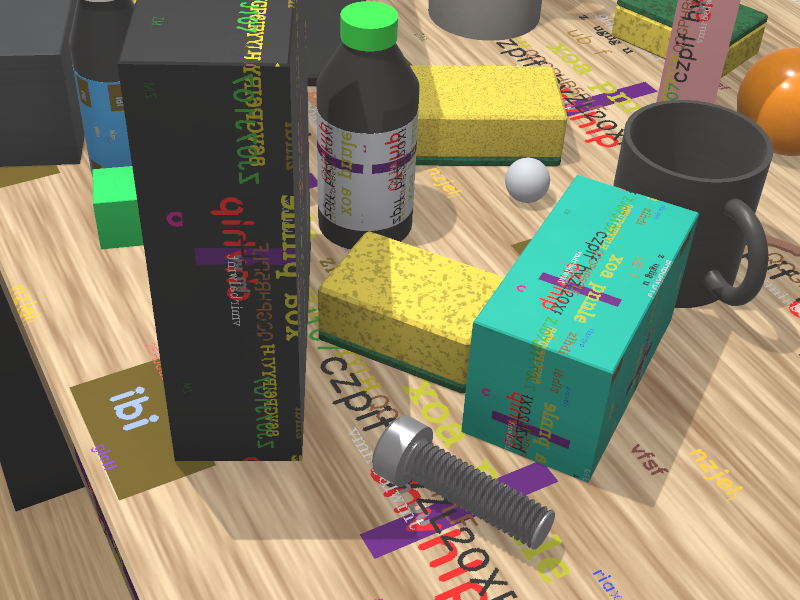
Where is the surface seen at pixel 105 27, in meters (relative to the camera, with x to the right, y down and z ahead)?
(-0.159, -0.147, 0.618)

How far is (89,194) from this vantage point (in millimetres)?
698

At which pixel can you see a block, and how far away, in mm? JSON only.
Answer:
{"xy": [116, 208], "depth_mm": 642}

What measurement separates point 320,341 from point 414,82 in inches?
5.85

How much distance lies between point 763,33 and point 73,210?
0.510 meters

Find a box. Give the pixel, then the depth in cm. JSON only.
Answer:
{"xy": [224, 216], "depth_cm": 44.7}

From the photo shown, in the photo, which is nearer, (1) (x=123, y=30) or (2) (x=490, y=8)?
(1) (x=123, y=30)

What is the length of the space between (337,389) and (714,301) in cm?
22.2

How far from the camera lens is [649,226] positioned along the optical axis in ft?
1.873

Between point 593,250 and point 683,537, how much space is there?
0.462 feet

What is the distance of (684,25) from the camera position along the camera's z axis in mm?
682

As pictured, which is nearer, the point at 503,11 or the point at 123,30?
the point at 123,30

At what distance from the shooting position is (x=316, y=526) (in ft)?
1.700

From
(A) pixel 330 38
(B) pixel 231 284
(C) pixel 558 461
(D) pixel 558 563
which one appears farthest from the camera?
(A) pixel 330 38

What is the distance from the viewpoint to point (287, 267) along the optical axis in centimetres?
46.6

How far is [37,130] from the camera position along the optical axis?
2.298ft

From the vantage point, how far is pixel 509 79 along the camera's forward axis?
74.4 cm

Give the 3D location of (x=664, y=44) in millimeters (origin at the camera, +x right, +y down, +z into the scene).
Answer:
(193, -187, 838)

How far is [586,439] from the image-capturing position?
52.5cm
